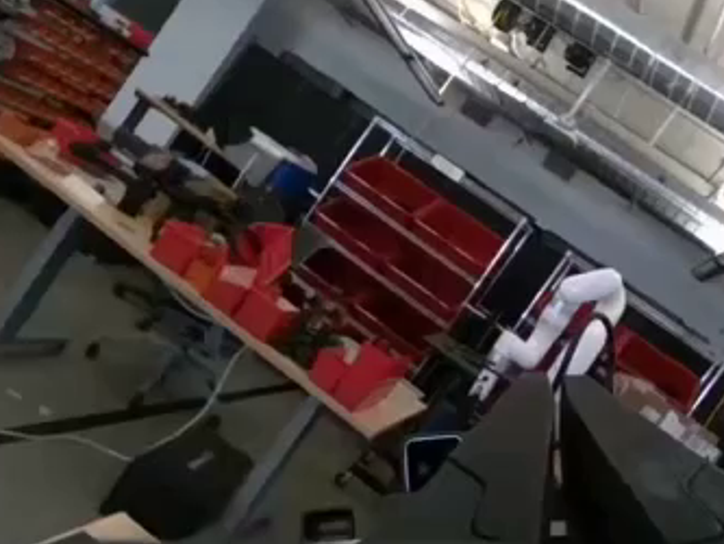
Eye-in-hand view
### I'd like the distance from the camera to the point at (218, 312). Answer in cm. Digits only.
234

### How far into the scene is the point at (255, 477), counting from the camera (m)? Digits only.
2.70

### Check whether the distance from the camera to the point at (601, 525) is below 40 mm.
No

